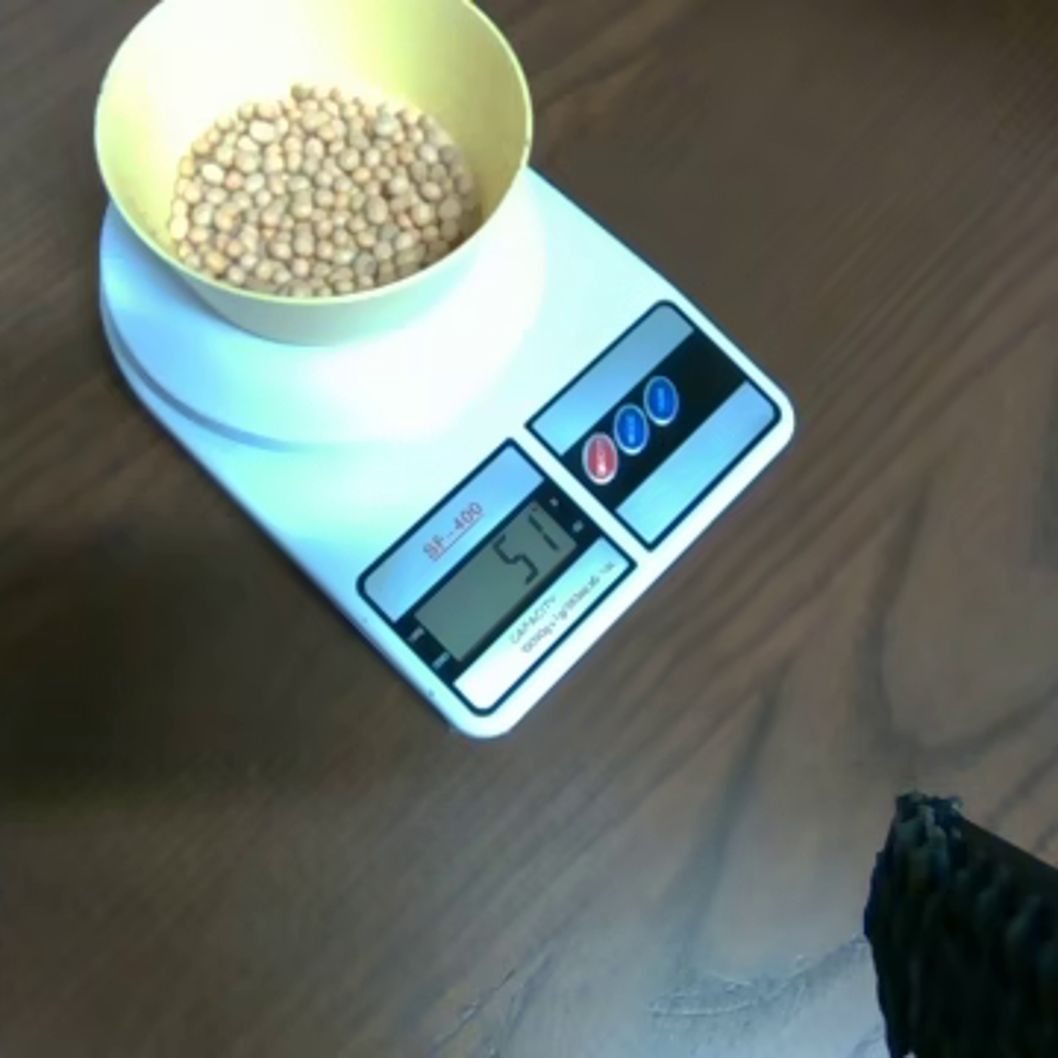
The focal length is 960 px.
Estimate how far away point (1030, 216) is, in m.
0.35
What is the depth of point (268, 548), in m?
0.30
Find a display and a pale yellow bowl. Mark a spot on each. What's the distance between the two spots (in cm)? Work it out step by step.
Display: pixel (509, 568), depth ≈ 28.6 cm
Pale yellow bowl: pixel (216, 54), depth ≈ 28.8 cm
Offset in the image plane ≈ 18.0 cm
Depth offset = 28.8 - 28.6 = 0.2 cm
Total distance = sqrt(offset in the image plane^2 + depth offset^2) = sqrt(18.0^2 + 0.2^2) = 18.0 cm
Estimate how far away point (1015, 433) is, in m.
0.32
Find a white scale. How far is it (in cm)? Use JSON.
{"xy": [483, 459], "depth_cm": 29.3}
